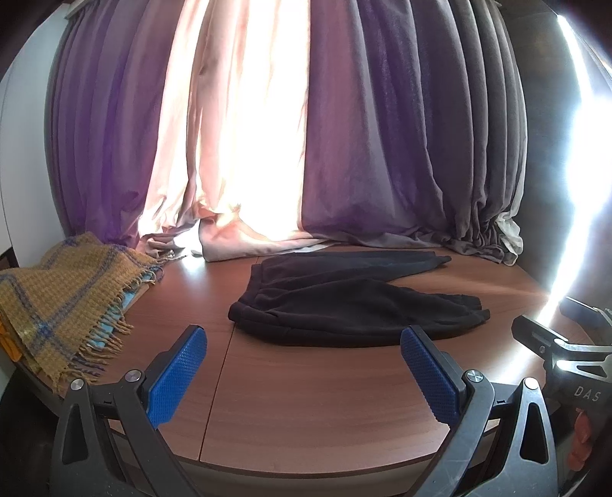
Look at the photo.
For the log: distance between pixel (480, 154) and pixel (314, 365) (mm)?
706 millimeters
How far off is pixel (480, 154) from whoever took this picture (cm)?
49.2 centimeters
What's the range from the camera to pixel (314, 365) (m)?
0.346 meters
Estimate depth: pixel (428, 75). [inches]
17.7 inches
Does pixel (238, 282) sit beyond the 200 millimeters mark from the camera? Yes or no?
yes
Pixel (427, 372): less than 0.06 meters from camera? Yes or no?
no
